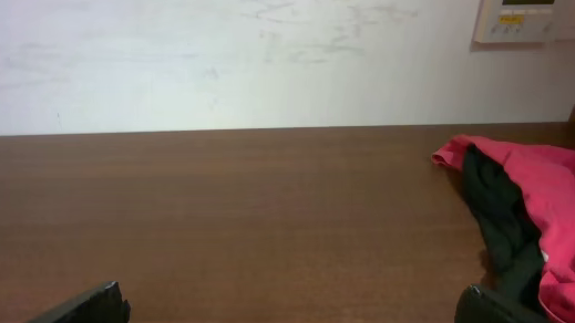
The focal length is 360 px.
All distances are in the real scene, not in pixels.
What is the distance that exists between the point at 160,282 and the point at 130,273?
0.034 metres

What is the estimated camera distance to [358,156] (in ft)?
1.741

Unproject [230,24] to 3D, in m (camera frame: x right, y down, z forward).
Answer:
(-0.085, -0.206, 0.547)

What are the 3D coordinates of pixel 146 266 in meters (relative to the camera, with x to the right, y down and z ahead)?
(-0.134, 0.100, 0.340)

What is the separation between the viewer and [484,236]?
0.371 m

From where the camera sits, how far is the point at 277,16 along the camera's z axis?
1.786 feet

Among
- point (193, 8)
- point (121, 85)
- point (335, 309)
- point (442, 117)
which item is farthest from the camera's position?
point (442, 117)

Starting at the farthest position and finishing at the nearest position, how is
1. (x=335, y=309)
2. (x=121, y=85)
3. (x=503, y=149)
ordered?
(x=121, y=85)
(x=503, y=149)
(x=335, y=309)

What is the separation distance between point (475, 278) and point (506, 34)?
43.5 centimetres

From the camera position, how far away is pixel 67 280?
0.325 meters

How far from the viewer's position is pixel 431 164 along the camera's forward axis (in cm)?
50.8

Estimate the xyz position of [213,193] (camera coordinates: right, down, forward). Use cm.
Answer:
(-9.3, 4.0, 45.0)

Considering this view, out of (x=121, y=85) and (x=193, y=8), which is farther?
(x=121, y=85)

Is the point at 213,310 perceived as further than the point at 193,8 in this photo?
No

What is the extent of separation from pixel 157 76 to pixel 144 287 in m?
0.369

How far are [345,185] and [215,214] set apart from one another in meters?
0.167

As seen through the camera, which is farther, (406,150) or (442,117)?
(442,117)

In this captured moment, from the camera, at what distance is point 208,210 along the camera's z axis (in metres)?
0.417

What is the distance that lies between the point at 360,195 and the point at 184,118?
1.103 ft

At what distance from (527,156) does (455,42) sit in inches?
9.53

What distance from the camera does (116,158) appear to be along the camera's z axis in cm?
53.5

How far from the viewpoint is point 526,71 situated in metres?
0.604

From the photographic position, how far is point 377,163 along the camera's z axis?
51.3cm
